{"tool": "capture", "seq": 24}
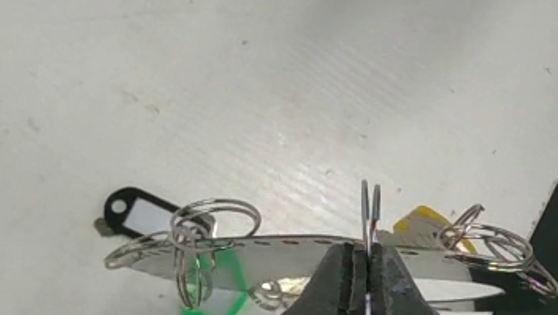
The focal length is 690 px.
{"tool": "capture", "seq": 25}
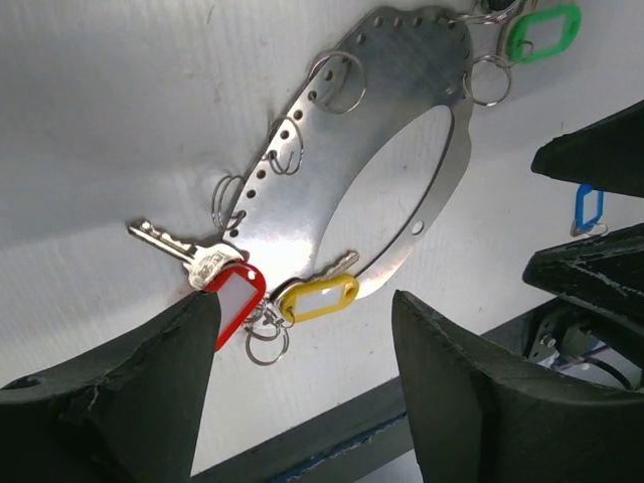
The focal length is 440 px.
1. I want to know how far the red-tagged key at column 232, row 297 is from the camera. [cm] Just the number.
20
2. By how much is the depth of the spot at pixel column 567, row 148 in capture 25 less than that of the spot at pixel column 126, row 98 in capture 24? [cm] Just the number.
13
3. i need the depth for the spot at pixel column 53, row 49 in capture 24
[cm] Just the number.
33
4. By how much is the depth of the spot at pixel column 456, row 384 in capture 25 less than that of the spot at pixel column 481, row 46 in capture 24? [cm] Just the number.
27
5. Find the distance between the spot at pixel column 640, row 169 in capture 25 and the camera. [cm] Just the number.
19
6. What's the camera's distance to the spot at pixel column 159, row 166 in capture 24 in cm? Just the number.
33
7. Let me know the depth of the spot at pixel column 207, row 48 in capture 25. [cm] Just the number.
15
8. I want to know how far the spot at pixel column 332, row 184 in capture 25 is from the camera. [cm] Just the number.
21
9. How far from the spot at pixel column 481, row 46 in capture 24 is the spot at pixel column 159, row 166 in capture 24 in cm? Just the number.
18
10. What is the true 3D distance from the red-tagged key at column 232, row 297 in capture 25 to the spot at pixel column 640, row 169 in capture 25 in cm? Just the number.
19
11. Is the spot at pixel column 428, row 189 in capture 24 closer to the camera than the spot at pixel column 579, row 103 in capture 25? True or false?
false
